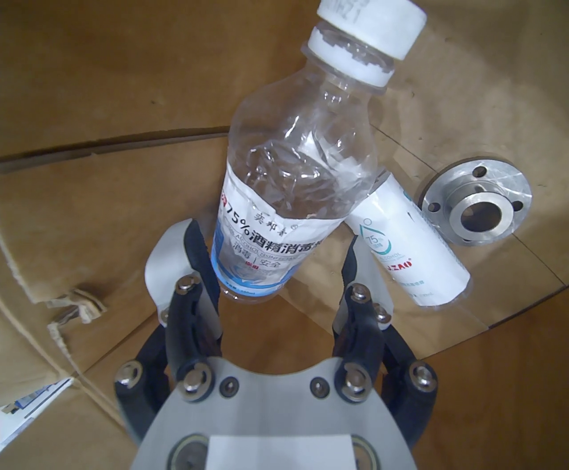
Compute the depth of pixel <414, 412> in camera coordinates. (Unit: m) Just the number.

0.062

State how much farther from the camera pixel <368, 307> is than pixel <317, 386>. (Unit: m) Just the number.

0.025

So how far away from us is pixel <223, 374> in this picture? (Unit: m) Just the number.

0.061

What distance is pixel <177, 309> from the camera at? (Unit: m) Just the number.

0.080

